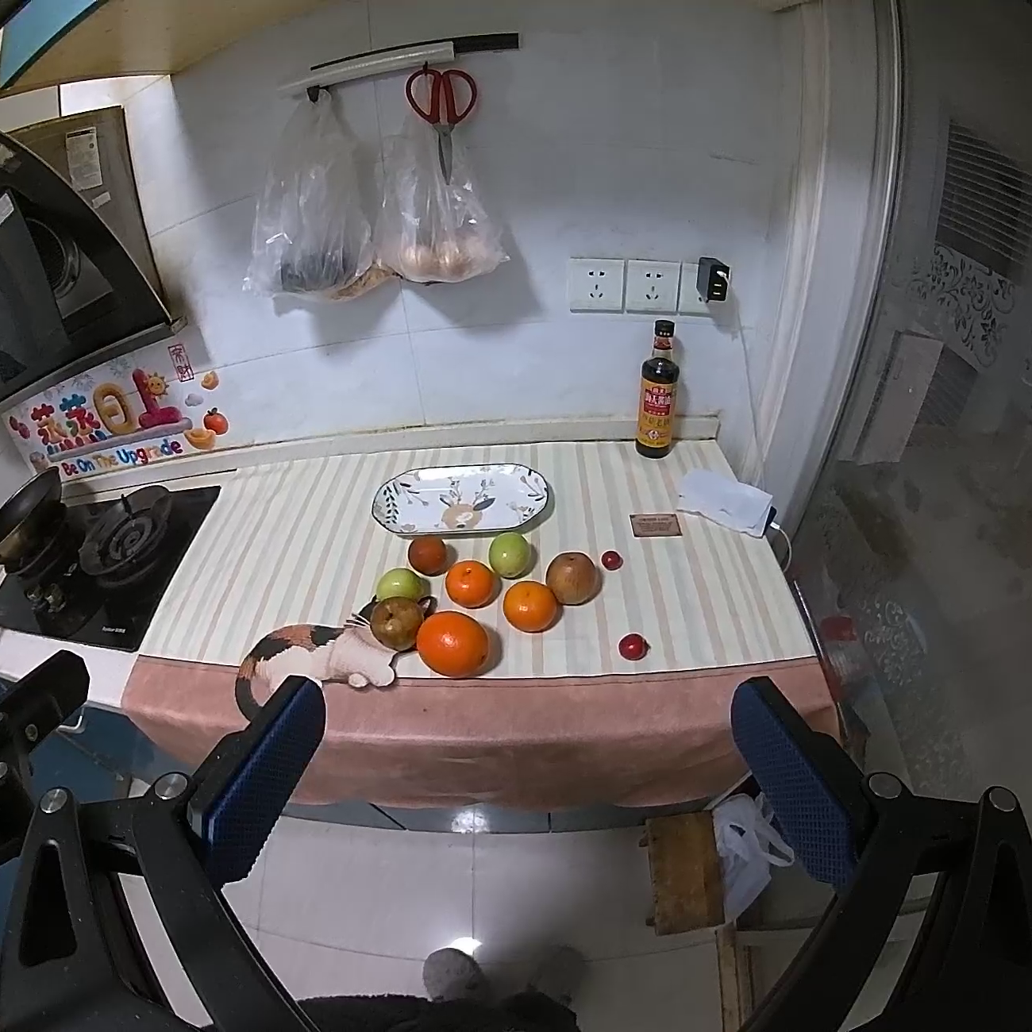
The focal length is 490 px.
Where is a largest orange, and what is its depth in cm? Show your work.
Position in the image: (453, 646)
Edge pixels: (416, 635), (487, 653)
Size in pixels = √((487 - 416)² + (653 - 635)²) = 73 px
True size ≈ 8.3 cm
Depth = focal length · true size / size in pixels = 490 · 8.3 / 73 = 55.7 cm
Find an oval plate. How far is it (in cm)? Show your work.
Position in the image: (440, 499)
Edge pixels: (373, 504), (548, 495)
Size in pixels = √((548 - 373)² + (504 - 495)²) = 175 px
True size ≈ 27.6 cm
Depth = focal length · true size / size in pixels = 490 · 27.6 / 175 = 77.3 cm
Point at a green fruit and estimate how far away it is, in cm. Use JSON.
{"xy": [511, 549], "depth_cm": 63.5}
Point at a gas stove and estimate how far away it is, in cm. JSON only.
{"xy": [123, 578], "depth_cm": 66.4}
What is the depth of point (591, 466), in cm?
82.9
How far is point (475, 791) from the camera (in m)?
0.577
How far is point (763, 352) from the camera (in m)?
0.730
